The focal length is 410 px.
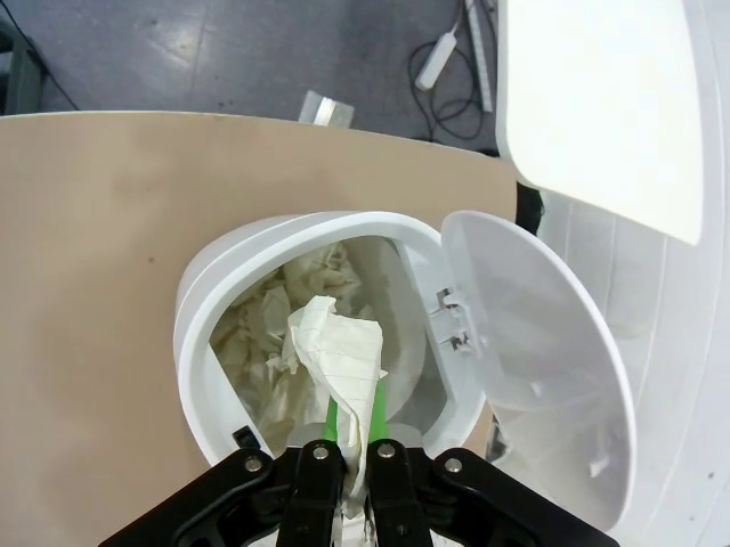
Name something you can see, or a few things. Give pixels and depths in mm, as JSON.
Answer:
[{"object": "round white bin", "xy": [196, 343], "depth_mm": 132}, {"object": "crumpled white paper wad", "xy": [337, 343], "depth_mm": 132}]

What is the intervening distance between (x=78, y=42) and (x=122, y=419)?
3.715 feet

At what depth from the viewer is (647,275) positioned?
1.079 m

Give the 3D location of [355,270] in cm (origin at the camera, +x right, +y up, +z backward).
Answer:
(-0.7, 0.8, -26.2)

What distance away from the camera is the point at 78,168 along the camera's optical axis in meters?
0.209

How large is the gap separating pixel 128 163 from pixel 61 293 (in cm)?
9.4

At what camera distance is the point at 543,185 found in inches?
15.19

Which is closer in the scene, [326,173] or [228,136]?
[228,136]

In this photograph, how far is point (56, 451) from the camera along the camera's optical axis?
0.722 feet

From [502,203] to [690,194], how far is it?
1.694ft

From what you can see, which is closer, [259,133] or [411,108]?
[259,133]

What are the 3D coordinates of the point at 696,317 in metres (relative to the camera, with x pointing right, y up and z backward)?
(0.950, -0.097, -0.922)

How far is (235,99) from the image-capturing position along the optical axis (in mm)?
1030

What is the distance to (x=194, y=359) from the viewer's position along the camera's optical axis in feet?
0.438

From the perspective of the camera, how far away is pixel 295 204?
10.88 inches

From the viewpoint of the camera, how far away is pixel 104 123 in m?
0.212

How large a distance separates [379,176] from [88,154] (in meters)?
0.205

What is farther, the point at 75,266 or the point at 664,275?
the point at 664,275
